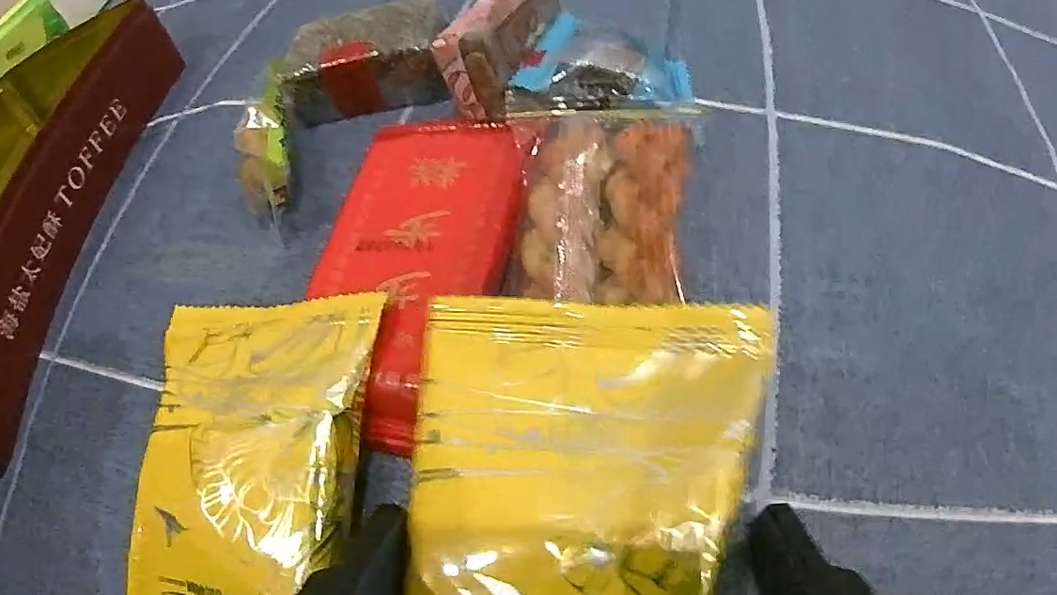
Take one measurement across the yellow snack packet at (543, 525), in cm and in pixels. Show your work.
Real size: about 5.9 cm
Endpoints: (411, 515), (726, 539)
Apparent size = sqrt((726 - 411)^2 + (539 - 515)^2) = 316 px
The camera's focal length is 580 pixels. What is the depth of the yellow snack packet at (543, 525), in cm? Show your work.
Depth = focal length * real size / apparent size = 580 * 5.9 / 316 = 10.8 cm
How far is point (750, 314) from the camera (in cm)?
12.0
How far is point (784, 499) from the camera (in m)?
0.126
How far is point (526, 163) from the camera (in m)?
0.150
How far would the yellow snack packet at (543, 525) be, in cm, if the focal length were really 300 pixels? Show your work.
Depth = focal length * real size / apparent size = 300 * 5.9 / 316 = 5.6 cm
